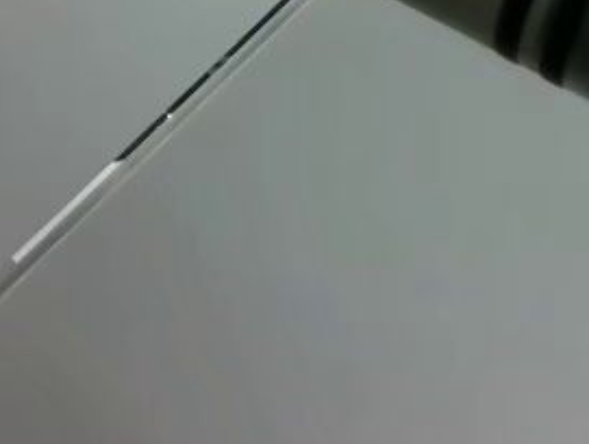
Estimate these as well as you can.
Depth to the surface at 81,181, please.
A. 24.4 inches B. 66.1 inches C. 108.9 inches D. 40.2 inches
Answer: A
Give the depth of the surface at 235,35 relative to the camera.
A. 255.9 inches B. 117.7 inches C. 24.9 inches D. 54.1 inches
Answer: C
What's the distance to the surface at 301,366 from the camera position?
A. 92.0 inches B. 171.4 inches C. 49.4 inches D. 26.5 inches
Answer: D
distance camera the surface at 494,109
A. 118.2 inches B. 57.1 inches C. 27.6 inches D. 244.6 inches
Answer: C
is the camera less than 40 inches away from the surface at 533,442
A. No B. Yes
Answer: B
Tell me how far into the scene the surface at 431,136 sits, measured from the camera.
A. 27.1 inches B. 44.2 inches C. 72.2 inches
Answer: A
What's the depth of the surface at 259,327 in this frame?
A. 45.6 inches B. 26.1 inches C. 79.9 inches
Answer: B
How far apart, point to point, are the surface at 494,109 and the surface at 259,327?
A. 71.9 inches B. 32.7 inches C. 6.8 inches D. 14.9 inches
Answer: C
